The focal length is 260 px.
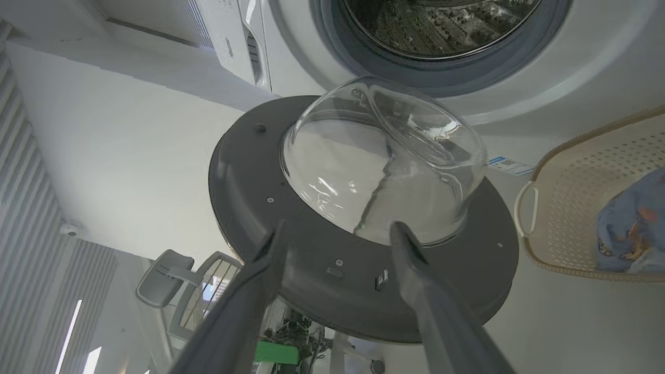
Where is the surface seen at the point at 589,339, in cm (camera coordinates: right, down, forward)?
(42.3, 25.2, 39.4)

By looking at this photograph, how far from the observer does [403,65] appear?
47.4cm

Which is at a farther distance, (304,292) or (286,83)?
(286,83)

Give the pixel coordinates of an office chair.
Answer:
(171, 270)

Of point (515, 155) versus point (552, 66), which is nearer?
point (552, 66)

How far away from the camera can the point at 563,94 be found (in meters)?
0.351

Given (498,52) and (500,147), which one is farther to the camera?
(500,147)

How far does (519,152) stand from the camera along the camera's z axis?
516 millimetres

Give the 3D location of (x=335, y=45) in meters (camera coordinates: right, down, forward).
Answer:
(0.008, -0.231, 0.422)

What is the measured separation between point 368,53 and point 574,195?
477 millimetres

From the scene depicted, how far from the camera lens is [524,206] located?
1.613ft

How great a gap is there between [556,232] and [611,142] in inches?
7.42

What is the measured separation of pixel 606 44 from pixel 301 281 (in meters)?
0.422

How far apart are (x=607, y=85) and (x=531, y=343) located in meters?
0.476

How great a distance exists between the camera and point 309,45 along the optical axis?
0.416 metres

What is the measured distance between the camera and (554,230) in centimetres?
47.7

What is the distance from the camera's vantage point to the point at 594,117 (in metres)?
0.367

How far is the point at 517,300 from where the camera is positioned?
0.547 m
